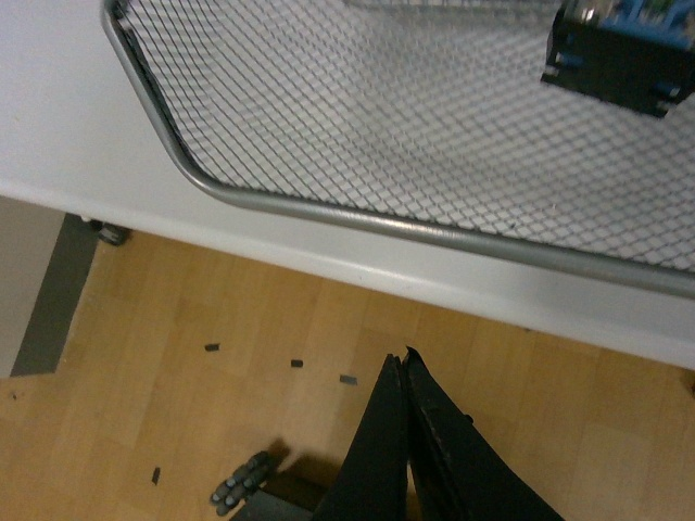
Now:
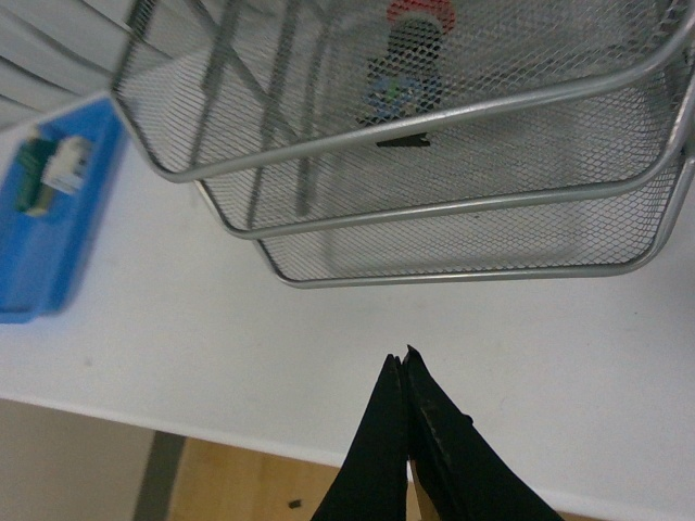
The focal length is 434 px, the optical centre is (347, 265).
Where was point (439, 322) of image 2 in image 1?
[575, 117]
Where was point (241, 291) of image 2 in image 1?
[257, 36]
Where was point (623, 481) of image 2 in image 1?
out of view
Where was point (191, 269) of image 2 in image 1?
out of view
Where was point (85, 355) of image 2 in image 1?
out of view
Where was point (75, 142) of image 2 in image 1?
out of view
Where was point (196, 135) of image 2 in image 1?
out of view
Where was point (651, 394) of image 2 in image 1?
out of view
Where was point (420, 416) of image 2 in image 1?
on the gripper
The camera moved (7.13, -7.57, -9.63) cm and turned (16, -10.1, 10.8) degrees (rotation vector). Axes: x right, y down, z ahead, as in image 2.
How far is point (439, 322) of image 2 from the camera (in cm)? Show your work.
Same point in image 1: (575, 117)
Lens distortion: small
Corrected for the turn = (575, 117) rotated by (-16, 10.1, -10.8) degrees = (639, 186)
Shift in x = 639 − 439 = 200 px
Pixels from centre = 639 − 347 = 292 px
Depth = (focal length × move right − pixels from centre × move ahead) ÷ shift = (434 × 7.13 − 292 × (-9.63)) ÷ 200 = (3094.42 − (-2811.96)) ÷ 200 = 5906.38 ÷ 200 = 29.5 cm
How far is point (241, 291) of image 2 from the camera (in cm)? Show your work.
Same point in image 1: (257, 36)
Lens distortion: small
Corrected for the turn = (257, 36) rotated by (-16, 10.1, -10.8) degrees = (314, 189)
Shift in y = 189 − 291 = -102 px
Pixels from centre = 189 − 265 = -76 px
Depth = (focal length × move down − pixels from centre × move ahead) ÷ shift = (434 × (-7.57) − (-76) × (-9.63)) ÷ (-102) = (-3285.38 − 731.88) ÷ (-102) = -4017.26 ÷ (-102) = 39.4 cm
